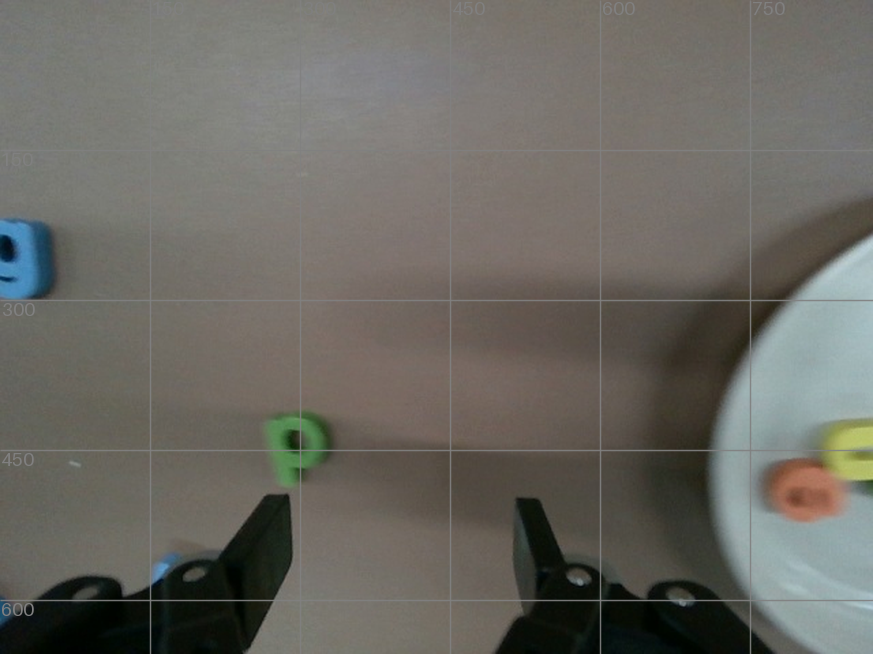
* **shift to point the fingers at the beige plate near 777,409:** Right: 14.7 cm and up: 2.2 cm
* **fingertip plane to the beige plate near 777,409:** 4.8 cm
